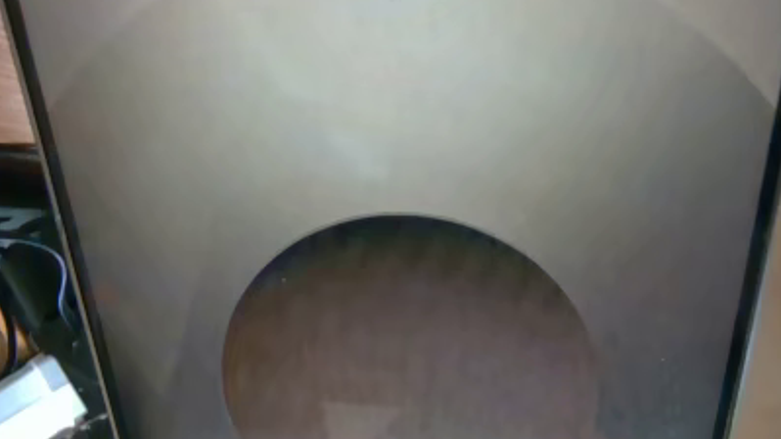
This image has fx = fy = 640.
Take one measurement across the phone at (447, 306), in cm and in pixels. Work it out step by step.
Physical span ~ 7.8 cm
Endpoints: (85, 306), (752, 306)
Span in the image = 752 - 85 = 667 px
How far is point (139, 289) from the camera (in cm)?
7.5
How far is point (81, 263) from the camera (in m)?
0.074
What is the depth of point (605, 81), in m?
0.064
